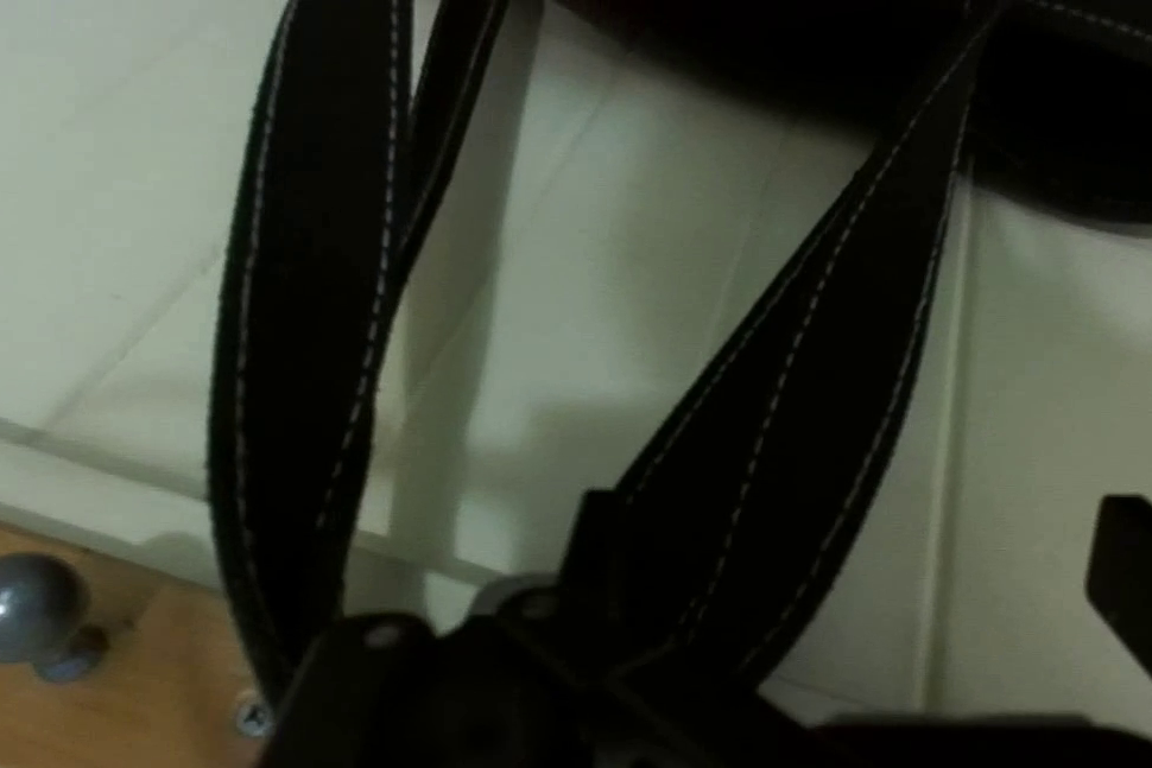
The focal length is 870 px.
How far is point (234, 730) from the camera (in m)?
0.169
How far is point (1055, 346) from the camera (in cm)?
32.0
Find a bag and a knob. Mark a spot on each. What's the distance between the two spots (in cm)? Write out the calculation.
Bag: pixel (1102, 99), depth: about 34.5 cm
Knob: pixel (20, 601), depth: about 15.1 cm
Gap in the image plane: about 32.2 cm
Depth gap = 34.5 - 15.1 = 19.4 cm
Distance = sqrt(gap in the image plane^2 + depth gap^2) = sqrt(32.2^2 + 19.4^2) = 37.6 cm
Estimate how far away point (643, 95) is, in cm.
38.1
